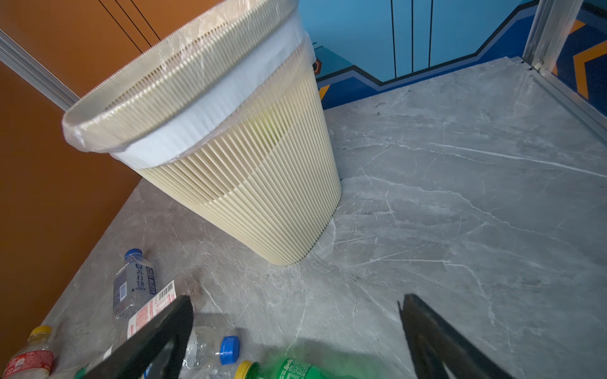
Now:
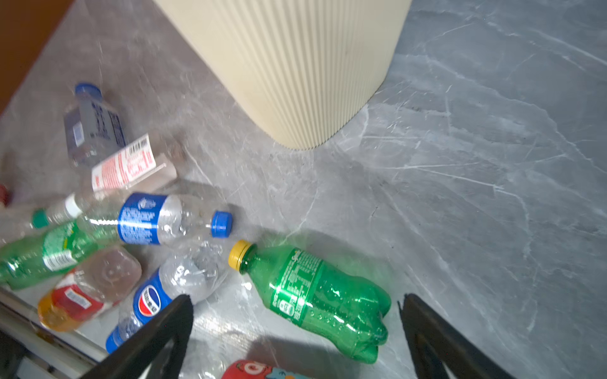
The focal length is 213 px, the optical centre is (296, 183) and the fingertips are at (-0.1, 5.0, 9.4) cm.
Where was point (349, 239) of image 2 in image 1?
[339, 340]
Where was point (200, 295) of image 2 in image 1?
out of view
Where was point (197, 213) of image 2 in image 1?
[210, 343]
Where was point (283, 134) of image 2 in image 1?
[274, 257]
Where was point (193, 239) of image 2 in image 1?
[204, 369]
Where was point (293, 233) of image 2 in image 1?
[292, 345]
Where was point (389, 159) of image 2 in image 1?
[357, 257]
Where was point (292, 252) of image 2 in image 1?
[285, 361]
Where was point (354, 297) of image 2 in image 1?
out of view
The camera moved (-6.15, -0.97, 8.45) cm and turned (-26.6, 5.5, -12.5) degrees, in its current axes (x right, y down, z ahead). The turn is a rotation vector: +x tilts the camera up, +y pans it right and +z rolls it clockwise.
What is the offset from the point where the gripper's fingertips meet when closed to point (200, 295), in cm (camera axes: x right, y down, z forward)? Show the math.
In image 1: out of view, so can't triangulate
Depth ~ 21.7 cm
Right of the camera ~ -9.7 cm
Down from the camera ~ 10.7 cm
From the fingertips = (right, down, depth) - fingertips = (-9.7, 10.7, 21.7) - (-0.1, 5.0, 9.4) = (-9.6, 5.7, 12.3) cm
Between the fingers? no
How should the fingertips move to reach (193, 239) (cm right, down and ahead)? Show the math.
In image 1: (204, 369)
Lens distortion: small, but non-square pixels can throw off triangulation
Depth ~ 23.8 cm
Right of the camera ~ -11.5 cm
Down from the camera ~ 5.9 cm
From the fingertips = (right, down, depth) - fingertips = (-11.5, 5.9, 23.8) - (-0.1, 5.0, 9.4) = (-11.4, 0.9, 14.4) cm
Between the fingers? no
